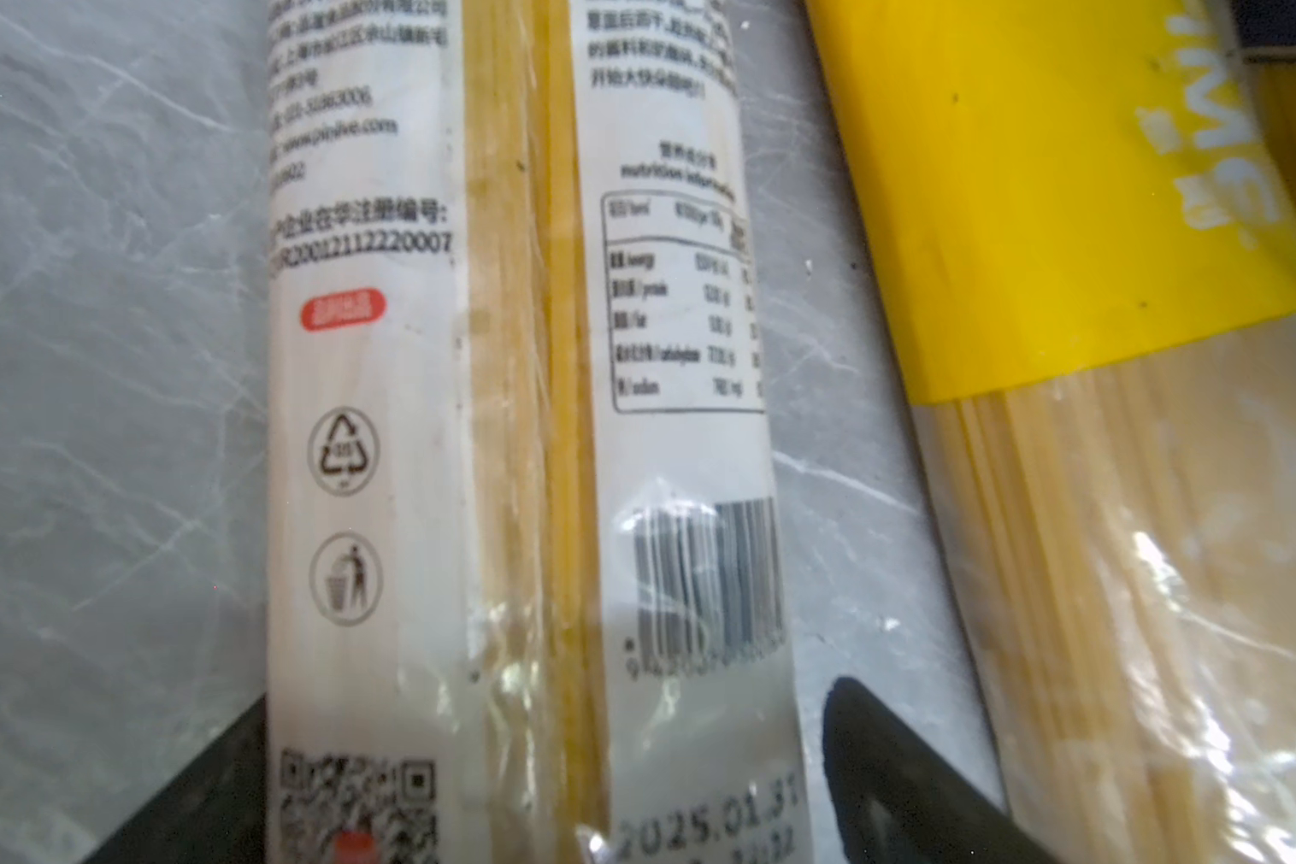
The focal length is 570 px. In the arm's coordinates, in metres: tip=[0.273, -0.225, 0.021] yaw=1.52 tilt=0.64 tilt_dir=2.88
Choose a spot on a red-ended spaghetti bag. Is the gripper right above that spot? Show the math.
Red-ended spaghetti bag: at (522, 416)
Going straight down, the gripper lands at: (562, 718)
Gap right in the picture: about -0.009 m
Gap up in the picture: about 0.044 m
Picture right, in the arm's axes = (cos(yaw), sin(yaw)) = (cos(1.52), sin(1.52)) = (0.051, 0.999)
Picture up, in the arm's axes = (-sin(yaw), cos(yaw)) = (-0.999, 0.051)
Move = gap right * picture right + gap up * picture up = -0.009 * (0.051, 0.999) + 0.044 * (-0.999, 0.051) = (-0.044, -0.007) m
Goal = tip + move = (0.273, -0.225) + (-0.044, -0.007) = (0.229, -0.232) m
Distance to move = sqrt((-0.044)^2 + (-0.007)^2) = 0.045 m
Lined up (within 0.02 m)? 0.045 >= 0.02, so no
